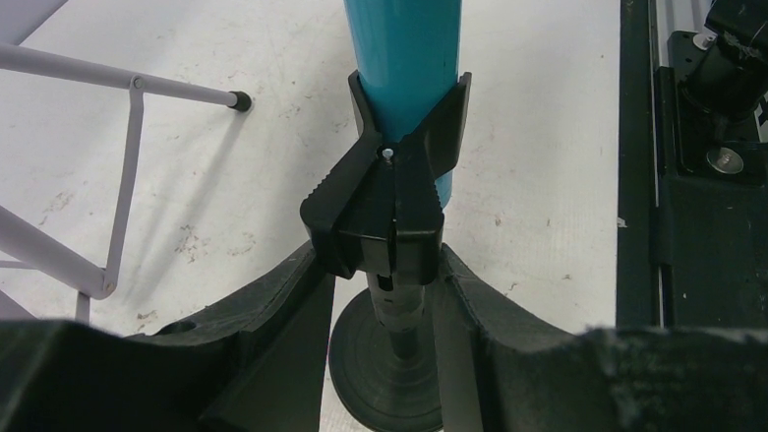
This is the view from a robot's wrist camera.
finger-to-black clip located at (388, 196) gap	0.04 m
